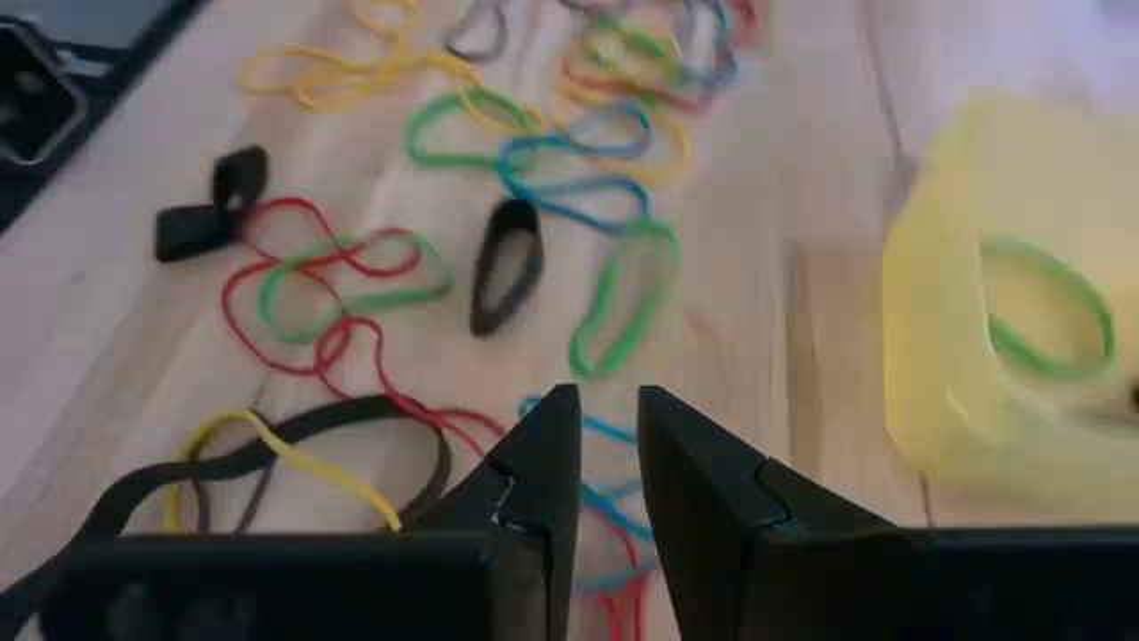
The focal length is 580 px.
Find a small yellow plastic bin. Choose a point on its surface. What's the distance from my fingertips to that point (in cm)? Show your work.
Where the fingertips would meet: at (622, 417), depth ≈ 10.9 cm
Small yellow plastic bin: at (1029, 178), depth ≈ 21.6 cm
Forward = object depth - fingertip depth = 21.6 - 10.9 = 10.7 cm
Right of the fingertips ≈ 16.4 cm
Down from the fingertips ≈ -7.1 cm
Straight-line distance = √(forward² + right² + down²) = √(10.7² + 16.4² + (-7.1)²) = 20.8 cm
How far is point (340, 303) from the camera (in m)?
0.222
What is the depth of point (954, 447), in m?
0.167
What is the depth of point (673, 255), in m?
0.240
